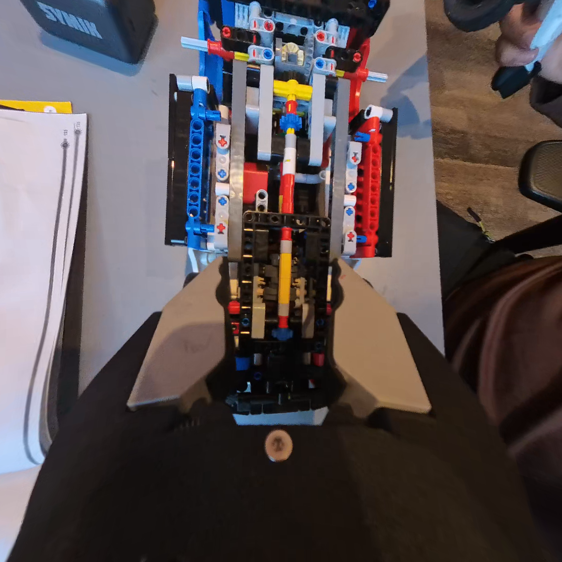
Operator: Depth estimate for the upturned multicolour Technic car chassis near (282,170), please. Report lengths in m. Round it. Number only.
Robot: 0.15
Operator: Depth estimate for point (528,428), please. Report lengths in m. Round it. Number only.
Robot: 0.24
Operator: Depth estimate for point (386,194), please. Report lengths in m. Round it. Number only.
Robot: 0.16
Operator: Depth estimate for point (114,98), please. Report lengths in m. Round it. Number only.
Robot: 0.19
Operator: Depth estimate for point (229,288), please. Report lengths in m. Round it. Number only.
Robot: 0.13
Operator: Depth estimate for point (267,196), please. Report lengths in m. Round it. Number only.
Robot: 0.15
